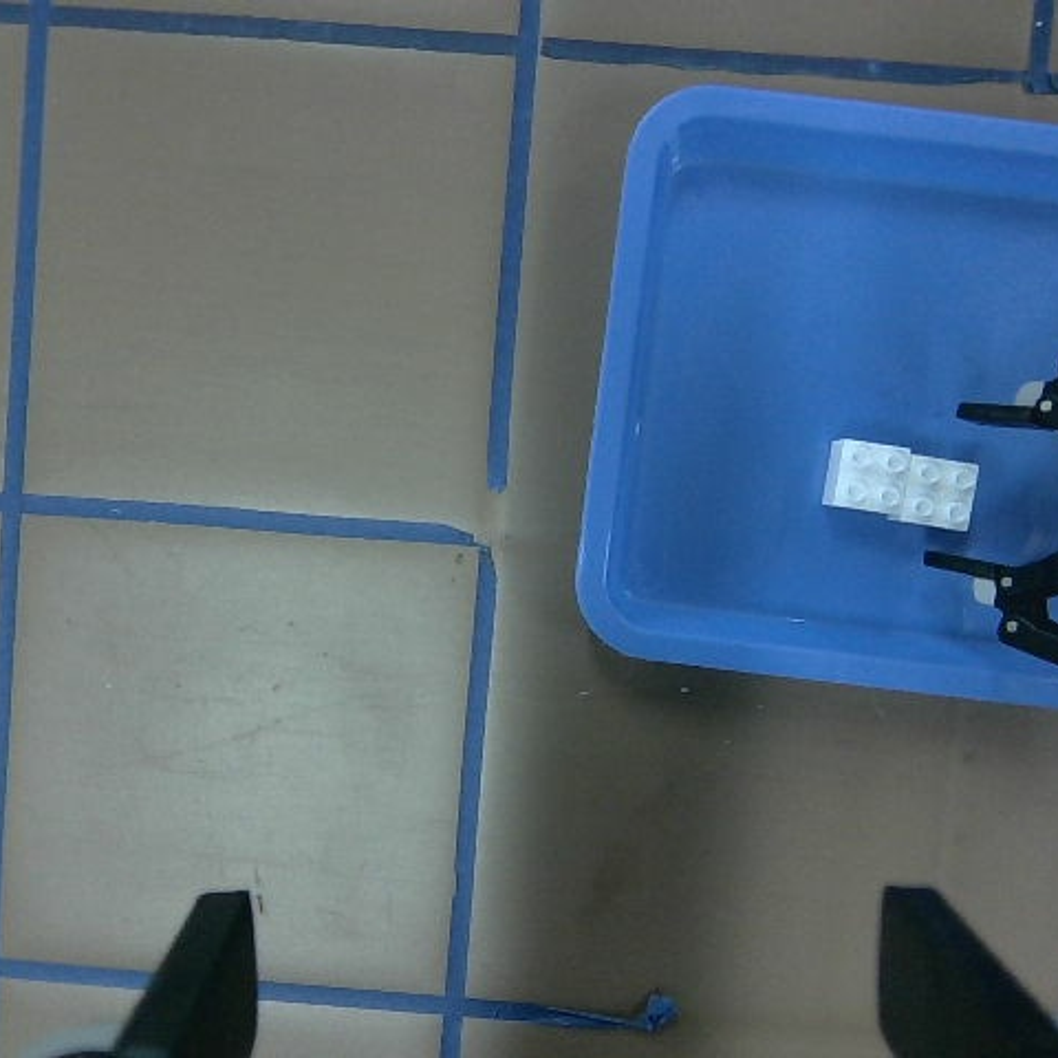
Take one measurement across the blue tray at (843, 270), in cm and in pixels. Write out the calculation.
Real size ≈ 26.5 cm
Edges: (879, 687), (945, 113)
Size in the image = √((945 - 879)² + (687 - 113)²) = 578 px
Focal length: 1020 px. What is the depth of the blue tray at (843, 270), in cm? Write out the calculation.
Depth = focal length · real size / size in the image = 1020 · 26.5 / 578 = 46.8 cm
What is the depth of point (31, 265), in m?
0.511
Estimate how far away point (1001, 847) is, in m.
0.512
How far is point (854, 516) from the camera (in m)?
0.505
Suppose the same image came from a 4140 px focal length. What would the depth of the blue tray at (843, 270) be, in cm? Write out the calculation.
Depth = focal length · real size / size in the image = 4140 · 26.5 / 578 = 189.8 cm
